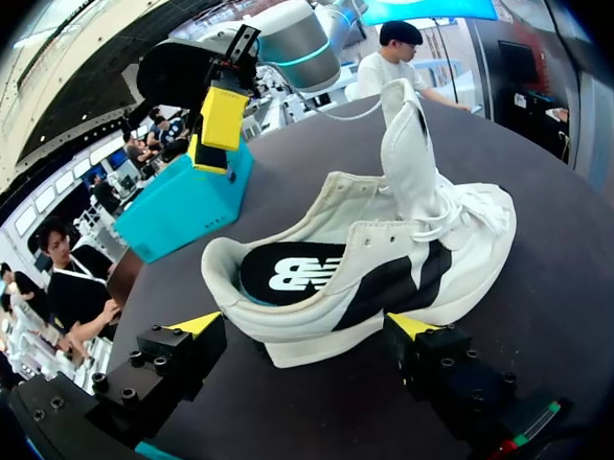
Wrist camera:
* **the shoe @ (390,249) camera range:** 0.113 m
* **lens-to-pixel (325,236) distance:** 0.176 m
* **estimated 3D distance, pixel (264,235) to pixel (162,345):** 0.294 m
